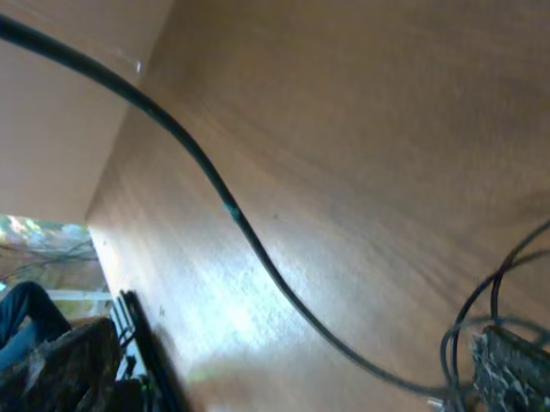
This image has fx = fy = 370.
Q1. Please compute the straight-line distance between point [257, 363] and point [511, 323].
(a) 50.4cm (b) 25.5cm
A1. b

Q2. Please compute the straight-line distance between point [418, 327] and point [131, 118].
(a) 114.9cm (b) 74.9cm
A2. b

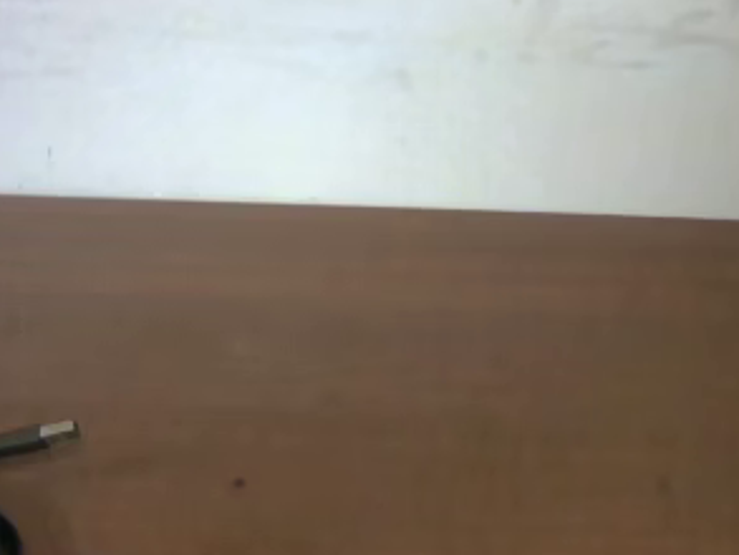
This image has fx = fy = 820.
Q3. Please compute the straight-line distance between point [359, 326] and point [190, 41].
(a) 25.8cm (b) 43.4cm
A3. a

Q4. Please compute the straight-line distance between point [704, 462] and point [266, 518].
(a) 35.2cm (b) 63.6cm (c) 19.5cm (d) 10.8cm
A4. c

